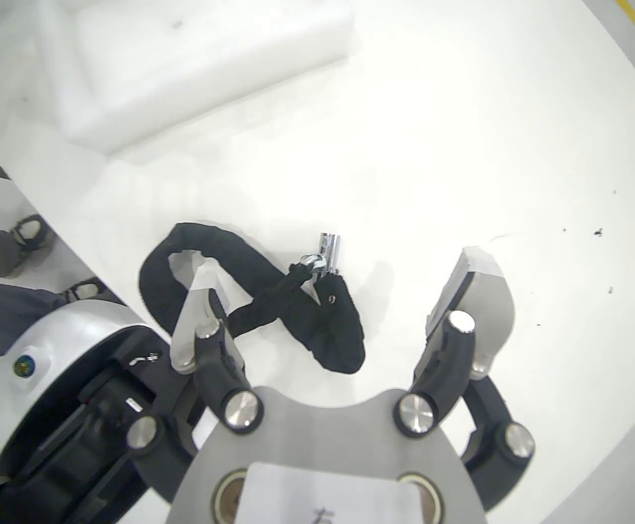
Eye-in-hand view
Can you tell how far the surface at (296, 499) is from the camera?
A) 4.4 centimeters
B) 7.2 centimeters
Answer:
A
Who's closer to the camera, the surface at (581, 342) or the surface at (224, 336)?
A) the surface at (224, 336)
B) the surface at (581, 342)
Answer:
A
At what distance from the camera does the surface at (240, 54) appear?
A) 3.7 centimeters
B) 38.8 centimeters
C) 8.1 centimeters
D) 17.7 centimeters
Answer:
D
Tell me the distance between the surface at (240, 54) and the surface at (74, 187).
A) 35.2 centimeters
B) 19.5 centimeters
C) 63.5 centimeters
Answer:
B
